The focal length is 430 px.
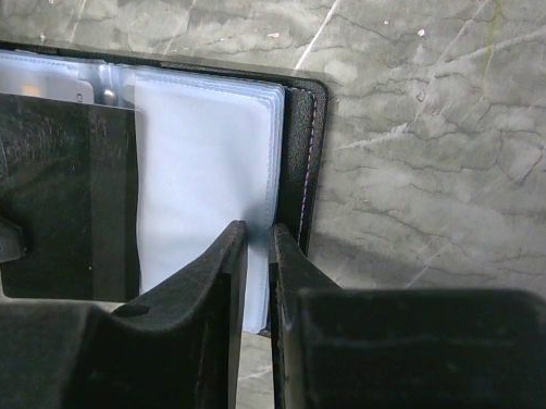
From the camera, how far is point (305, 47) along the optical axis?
0.131 meters

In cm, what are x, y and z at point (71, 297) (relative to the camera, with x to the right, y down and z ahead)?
(-8.4, 3.8, 17.9)

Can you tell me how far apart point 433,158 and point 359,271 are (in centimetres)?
4.9

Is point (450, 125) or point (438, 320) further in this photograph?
point (450, 125)

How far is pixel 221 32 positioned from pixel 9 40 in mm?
91

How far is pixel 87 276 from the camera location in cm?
17.5

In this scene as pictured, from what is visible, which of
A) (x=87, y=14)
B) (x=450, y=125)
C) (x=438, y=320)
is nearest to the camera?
(x=438, y=320)

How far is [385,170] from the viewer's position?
0.139 m

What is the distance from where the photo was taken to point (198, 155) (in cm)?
14.6

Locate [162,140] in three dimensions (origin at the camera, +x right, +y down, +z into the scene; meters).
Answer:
(-0.038, -0.022, 0.148)

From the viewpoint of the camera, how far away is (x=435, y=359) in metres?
0.032

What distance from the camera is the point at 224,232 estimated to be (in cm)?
13.8

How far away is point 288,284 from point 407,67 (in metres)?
0.076

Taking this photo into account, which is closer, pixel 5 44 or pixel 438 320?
pixel 438 320

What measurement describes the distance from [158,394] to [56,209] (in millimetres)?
127

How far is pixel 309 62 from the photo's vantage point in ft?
0.434

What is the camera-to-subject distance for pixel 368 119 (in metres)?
0.134

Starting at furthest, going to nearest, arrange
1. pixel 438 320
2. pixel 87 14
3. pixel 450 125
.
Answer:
pixel 87 14 > pixel 450 125 > pixel 438 320

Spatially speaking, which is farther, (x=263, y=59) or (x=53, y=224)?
(x=53, y=224)

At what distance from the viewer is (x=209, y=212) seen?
153 mm

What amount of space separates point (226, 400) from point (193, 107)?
88 mm

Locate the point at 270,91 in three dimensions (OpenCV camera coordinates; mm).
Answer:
(-1, -35, 131)

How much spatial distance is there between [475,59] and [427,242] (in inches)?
2.35
